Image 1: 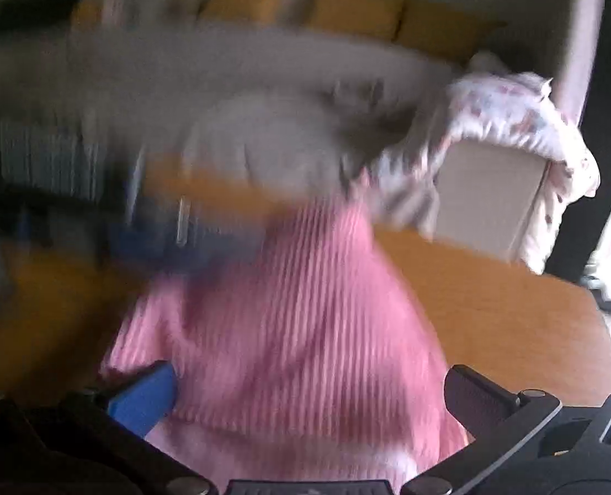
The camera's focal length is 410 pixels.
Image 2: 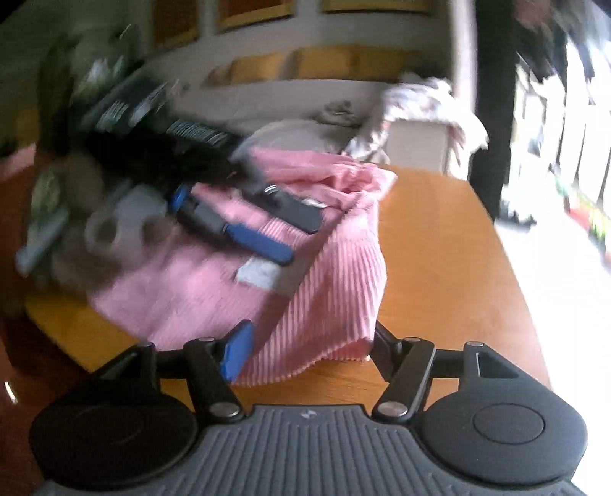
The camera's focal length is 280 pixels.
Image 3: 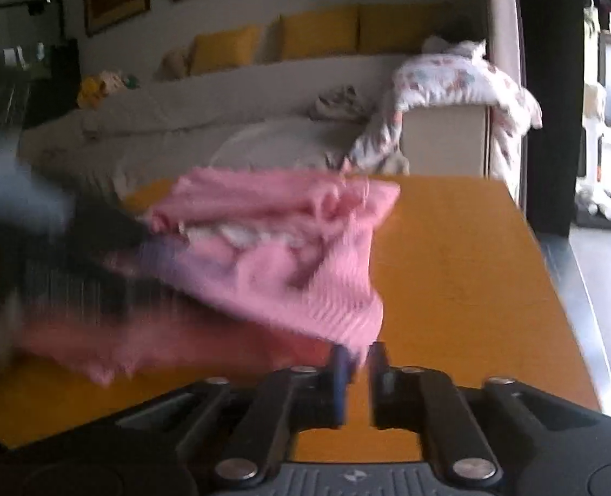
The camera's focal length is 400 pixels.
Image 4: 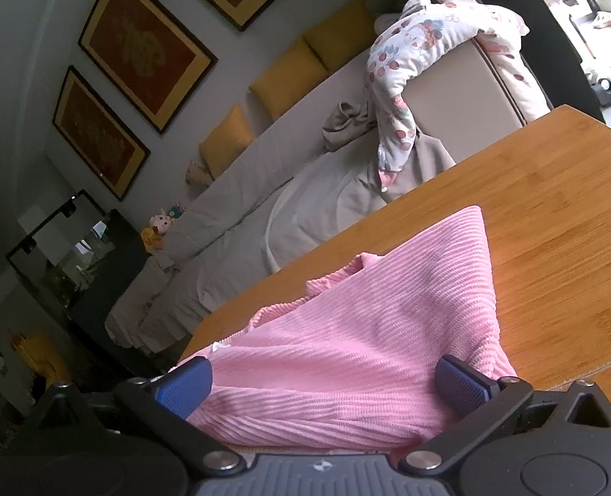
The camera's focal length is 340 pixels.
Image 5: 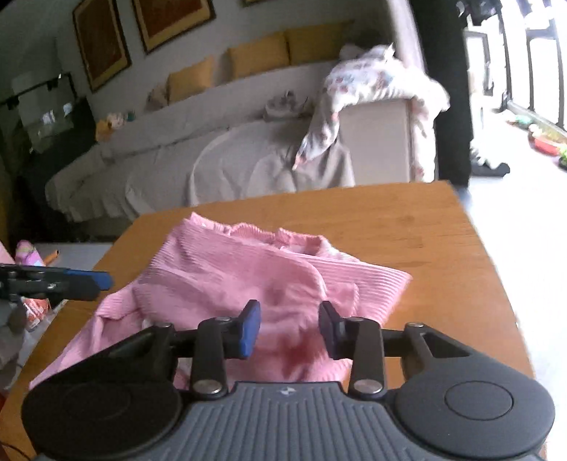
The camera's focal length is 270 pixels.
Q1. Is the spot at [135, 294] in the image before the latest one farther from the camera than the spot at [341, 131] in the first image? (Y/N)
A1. Y

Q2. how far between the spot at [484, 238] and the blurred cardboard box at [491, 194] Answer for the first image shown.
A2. 10.4 centimetres

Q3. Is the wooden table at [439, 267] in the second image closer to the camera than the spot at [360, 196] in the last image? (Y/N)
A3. Y

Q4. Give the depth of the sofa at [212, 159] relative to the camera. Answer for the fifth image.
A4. 108.0 centimetres

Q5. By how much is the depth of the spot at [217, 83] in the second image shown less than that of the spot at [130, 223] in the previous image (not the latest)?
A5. 92.4 centimetres

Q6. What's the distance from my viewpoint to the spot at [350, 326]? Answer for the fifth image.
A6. 9.4 centimetres

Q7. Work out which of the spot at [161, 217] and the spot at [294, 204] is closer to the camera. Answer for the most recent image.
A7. the spot at [294, 204]

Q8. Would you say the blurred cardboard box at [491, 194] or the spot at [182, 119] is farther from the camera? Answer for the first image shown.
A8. the spot at [182, 119]

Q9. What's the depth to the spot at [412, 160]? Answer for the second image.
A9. 92.4 centimetres

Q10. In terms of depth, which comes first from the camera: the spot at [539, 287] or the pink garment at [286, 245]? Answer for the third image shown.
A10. the spot at [539, 287]

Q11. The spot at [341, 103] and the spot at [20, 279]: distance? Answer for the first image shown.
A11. 123.8 centimetres

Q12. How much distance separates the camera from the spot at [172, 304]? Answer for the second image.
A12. 20.4 centimetres

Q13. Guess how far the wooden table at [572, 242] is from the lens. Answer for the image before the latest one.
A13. 14.6 centimetres

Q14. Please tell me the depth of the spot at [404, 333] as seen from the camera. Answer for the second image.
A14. 19.1 centimetres

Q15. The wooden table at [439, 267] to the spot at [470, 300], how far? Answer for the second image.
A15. 4.9 centimetres

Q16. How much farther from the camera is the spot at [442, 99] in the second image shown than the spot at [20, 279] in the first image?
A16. 52.8 centimetres

